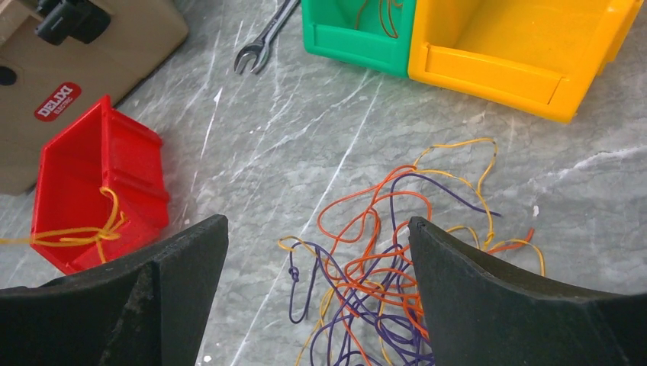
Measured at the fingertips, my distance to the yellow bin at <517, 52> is 230 millimeters.
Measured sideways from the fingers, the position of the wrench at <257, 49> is 85 millimeters left.
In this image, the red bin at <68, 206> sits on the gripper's left.
